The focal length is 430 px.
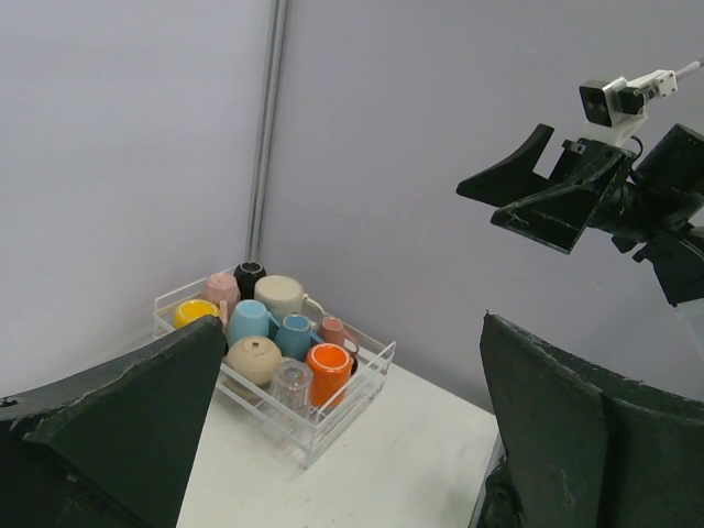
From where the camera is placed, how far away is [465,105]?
2.568 feet

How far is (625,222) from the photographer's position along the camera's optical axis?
43.1 centimetres

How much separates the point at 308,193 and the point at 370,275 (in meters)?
0.240

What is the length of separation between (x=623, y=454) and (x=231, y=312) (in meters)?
0.858

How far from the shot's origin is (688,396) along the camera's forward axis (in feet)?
2.512

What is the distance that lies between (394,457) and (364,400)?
0.133 metres

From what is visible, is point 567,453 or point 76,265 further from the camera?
point 76,265

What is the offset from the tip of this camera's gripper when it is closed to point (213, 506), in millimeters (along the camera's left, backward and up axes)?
(205, -483, -335)

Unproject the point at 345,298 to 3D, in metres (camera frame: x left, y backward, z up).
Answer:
(0.016, -1.060, -0.074)

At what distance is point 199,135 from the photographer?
84.6 cm

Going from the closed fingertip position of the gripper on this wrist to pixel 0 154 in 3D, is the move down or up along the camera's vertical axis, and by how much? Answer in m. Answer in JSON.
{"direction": "up", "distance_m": 0.168}

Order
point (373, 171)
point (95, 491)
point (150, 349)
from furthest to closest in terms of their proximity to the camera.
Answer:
point (373, 171)
point (150, 349)
point (95, 491)

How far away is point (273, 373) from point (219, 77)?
57.1cm

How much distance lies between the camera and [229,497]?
650 millimetres

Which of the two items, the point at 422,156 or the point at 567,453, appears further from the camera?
the point at 422,156

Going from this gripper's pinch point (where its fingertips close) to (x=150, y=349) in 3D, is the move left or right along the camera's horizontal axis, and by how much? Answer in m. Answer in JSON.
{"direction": "left", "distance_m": 0.051}

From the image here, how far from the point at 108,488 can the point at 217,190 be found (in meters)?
0.932

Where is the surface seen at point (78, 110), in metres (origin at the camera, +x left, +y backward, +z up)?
(0.402, -0.625, 0.231)

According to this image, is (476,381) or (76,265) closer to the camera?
(76,265)

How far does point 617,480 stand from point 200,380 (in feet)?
0.341

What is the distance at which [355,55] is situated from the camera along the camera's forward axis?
85.1cm

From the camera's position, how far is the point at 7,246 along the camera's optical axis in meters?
0.611

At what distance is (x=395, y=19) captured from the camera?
793 millimetres

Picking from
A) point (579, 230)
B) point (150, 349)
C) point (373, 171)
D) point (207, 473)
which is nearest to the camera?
point (150, 349)

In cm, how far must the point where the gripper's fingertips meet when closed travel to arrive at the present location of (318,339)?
69.3

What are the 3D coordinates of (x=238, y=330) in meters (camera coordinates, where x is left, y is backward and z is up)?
(0.215, -0.812, -0.117)

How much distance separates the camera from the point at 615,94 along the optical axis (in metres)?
0.397
